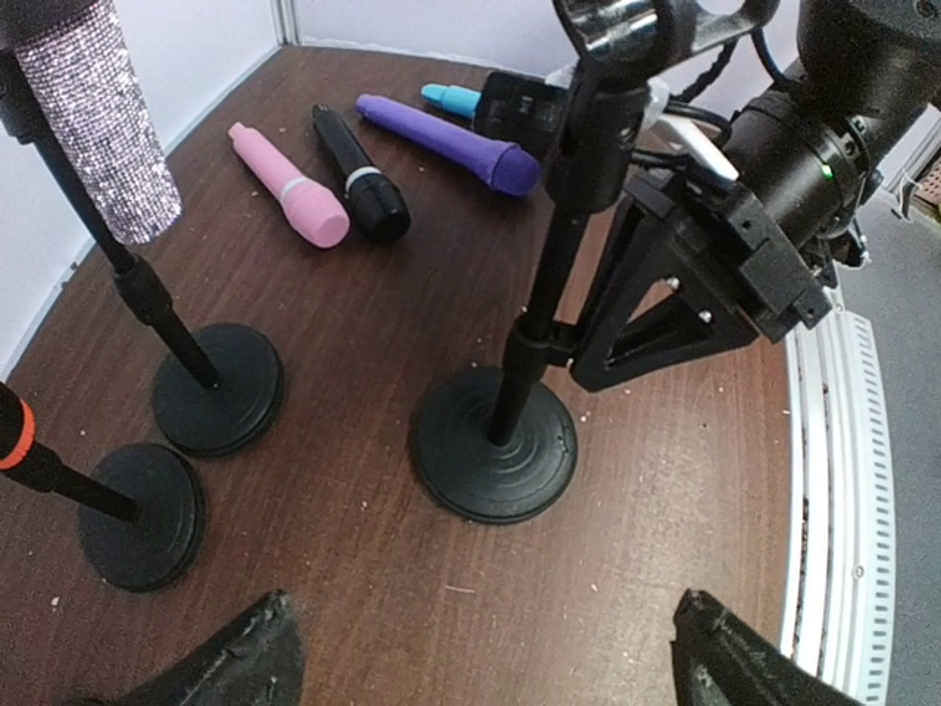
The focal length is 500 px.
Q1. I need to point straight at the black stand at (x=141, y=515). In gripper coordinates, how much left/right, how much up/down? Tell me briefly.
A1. You'd move 23.6 cm to the left and 11.7 cm down.

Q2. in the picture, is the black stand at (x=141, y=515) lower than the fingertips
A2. No.

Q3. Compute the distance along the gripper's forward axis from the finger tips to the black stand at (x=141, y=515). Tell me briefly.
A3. 14.2 cm from the fingertips.

